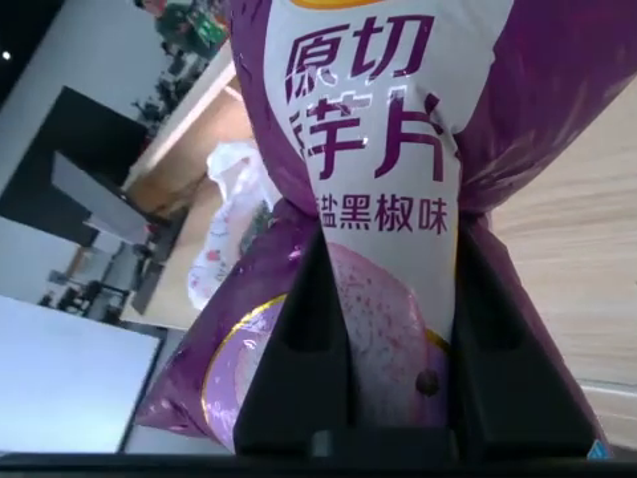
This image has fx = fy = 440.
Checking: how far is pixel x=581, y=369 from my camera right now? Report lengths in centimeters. 24.5 centimeters
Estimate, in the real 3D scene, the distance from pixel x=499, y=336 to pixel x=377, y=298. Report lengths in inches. 1.0 inches
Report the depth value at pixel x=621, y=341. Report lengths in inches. 9.1 inches
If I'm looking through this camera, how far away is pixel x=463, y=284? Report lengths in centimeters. 8.8 centimeters
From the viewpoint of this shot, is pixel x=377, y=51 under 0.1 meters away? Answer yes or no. Yes
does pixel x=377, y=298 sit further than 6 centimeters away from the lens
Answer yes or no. Yes
